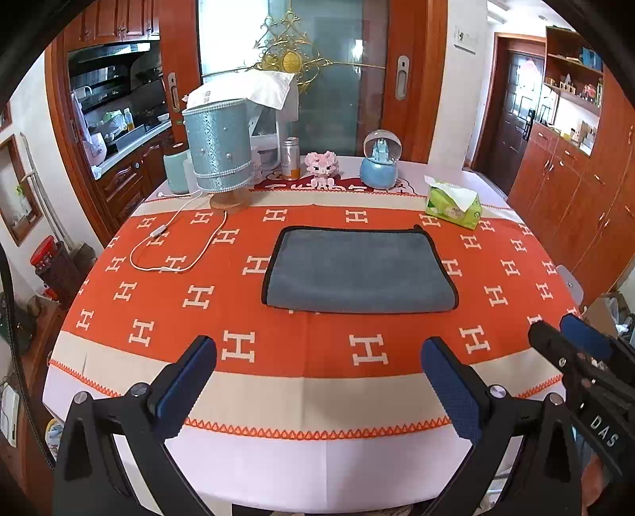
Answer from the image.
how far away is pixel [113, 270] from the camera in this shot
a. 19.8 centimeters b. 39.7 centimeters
b
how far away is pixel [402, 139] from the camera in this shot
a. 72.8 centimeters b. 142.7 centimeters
a
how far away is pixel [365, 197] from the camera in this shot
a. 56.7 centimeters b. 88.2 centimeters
a
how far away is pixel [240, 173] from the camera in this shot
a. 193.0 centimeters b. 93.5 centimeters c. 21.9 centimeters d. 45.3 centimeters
d
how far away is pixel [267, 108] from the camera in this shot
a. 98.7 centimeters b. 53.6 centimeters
b
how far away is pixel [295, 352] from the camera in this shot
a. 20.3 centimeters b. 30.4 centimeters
b
